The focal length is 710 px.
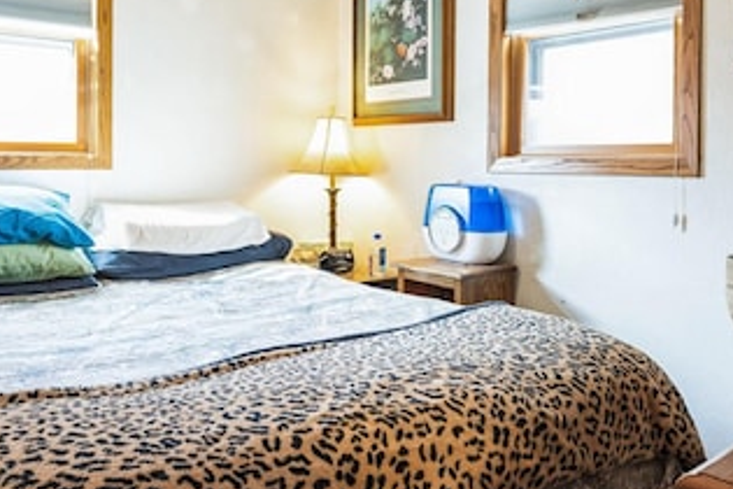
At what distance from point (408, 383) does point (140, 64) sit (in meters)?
2.29

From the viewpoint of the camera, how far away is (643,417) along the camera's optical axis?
5.28 feet

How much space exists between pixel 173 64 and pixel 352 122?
3.28 ft

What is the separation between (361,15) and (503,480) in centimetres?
285

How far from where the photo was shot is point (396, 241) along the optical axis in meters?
3.54

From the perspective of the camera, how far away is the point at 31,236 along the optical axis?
2.46 metres

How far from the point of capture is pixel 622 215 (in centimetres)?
260

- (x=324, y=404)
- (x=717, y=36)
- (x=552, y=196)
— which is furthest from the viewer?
(x=552, y=196)

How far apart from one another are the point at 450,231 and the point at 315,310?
1039mm

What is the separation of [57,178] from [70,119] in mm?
273

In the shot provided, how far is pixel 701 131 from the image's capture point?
2344mm

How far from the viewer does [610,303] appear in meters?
2.67

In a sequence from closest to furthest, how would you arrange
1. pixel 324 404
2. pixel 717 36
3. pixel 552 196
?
pixel 324 404, pixel 717 36, pixel 552 196

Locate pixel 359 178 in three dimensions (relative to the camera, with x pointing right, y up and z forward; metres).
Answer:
(-0.03, 0.36, 3.72)

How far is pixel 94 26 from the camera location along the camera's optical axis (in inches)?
118

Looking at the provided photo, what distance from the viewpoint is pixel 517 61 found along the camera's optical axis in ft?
9.87

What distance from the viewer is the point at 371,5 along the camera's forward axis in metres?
3.60

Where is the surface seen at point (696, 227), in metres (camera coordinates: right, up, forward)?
(1.11, 0.06, 2.38)

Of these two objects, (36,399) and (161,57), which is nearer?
(36,399)

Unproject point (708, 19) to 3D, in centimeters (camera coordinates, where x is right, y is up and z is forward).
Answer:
(113, 75, 230)

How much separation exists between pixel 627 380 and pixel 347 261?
2010mm

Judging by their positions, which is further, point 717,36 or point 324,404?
point 717,36
